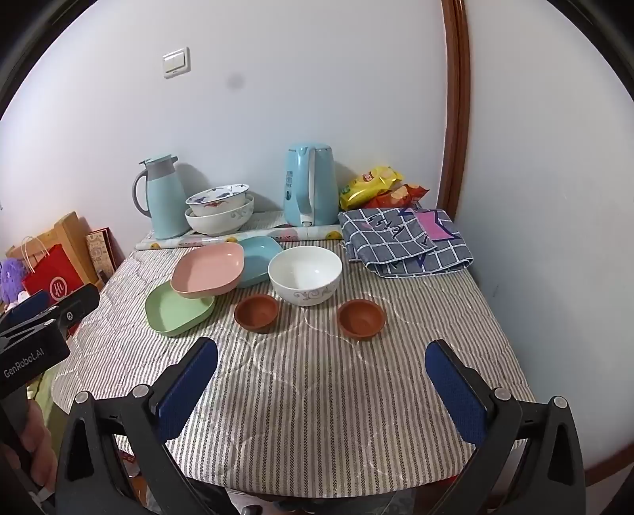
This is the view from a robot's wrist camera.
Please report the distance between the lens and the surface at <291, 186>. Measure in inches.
Around 22.1 in.
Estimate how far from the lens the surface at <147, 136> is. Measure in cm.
Around 53.8 cm.
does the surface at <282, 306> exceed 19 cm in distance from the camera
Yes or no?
Yes.
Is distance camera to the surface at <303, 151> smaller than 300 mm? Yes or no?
No.
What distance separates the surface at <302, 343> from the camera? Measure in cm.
Around 35.6 cm.
